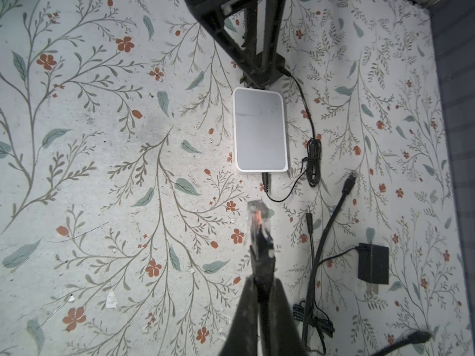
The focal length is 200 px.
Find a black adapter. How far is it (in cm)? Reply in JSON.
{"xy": [374, 254], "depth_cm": 28.9}
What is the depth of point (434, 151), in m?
0.404
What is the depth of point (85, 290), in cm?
19.9
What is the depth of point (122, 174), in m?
0.223
